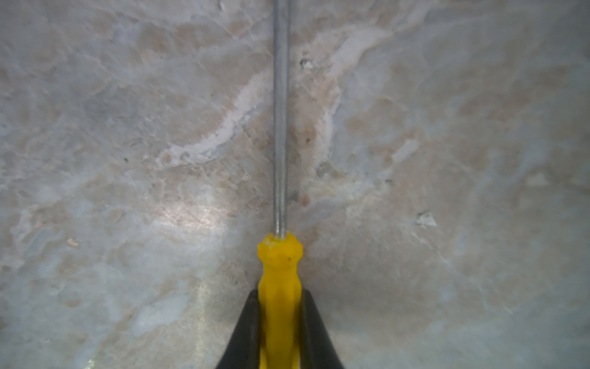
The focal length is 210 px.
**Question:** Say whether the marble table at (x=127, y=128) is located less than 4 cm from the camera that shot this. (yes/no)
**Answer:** no

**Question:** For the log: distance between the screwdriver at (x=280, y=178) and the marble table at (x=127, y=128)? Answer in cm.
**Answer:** approx. 6.1 cm

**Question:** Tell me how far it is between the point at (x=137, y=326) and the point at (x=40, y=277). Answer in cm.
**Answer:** approx. 4.9 cm

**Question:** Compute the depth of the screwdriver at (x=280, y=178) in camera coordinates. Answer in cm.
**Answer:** approx. 7.8 cm

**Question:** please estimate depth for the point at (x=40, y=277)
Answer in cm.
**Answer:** approx. 9.6 cm

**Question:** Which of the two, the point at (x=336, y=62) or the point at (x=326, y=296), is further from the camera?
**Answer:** the point at (x=326, y=296)

